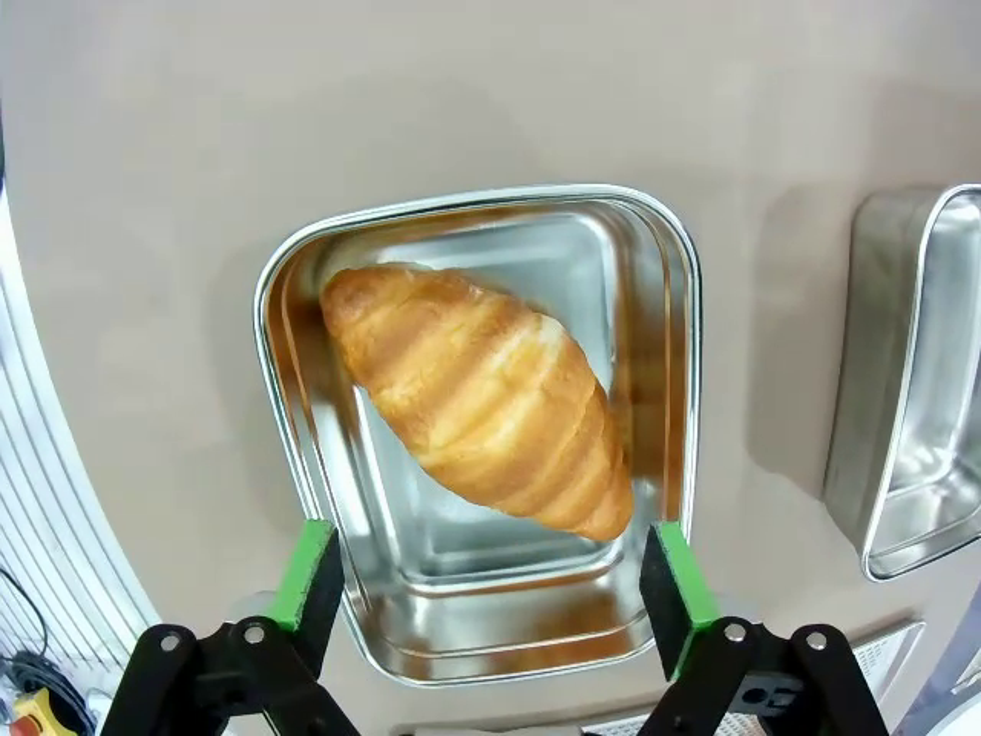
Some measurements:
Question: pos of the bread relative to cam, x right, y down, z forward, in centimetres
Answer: 0.1, 0.6, 16.9

